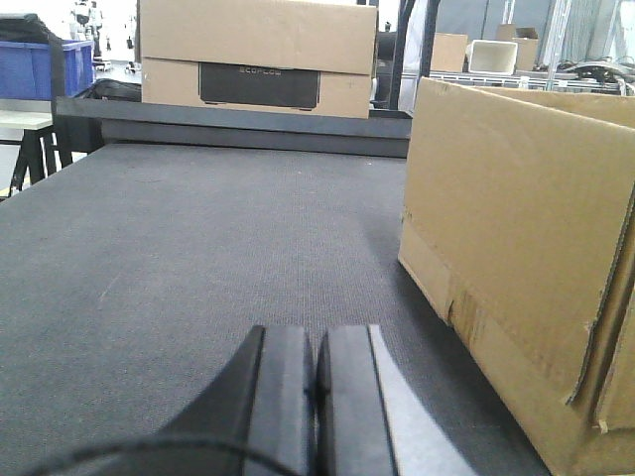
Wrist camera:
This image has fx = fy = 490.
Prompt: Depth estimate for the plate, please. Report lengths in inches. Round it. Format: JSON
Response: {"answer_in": null}

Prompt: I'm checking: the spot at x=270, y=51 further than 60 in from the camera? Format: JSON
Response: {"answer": false}

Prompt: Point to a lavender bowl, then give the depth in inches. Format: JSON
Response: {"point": null, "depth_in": null}

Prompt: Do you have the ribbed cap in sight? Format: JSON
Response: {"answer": false}

